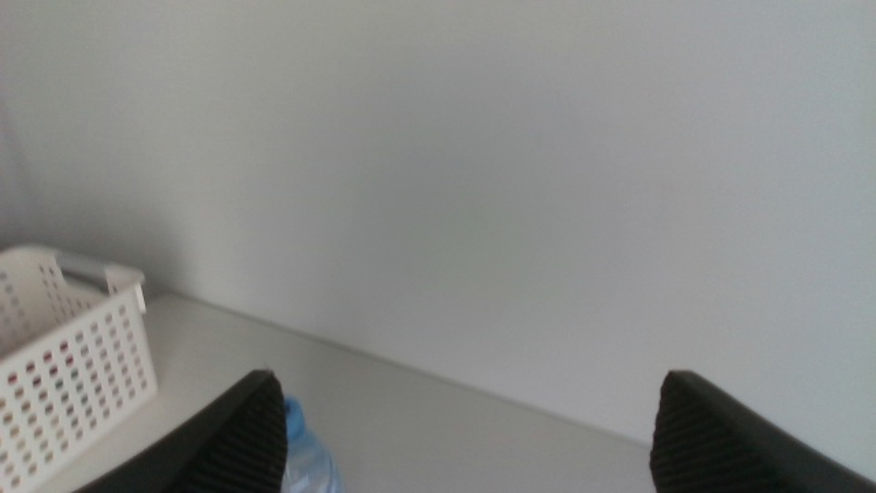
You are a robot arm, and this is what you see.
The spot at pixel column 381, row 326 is 52 millimeters above the tabletop.
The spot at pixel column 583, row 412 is 22 millimeters above the tabletop.
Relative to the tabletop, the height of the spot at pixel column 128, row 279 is 154 millimeters.
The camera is 446 millimeters above the tabletop.
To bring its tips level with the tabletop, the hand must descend 359 millimeters.
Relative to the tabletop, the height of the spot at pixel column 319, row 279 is 93 millimeters.
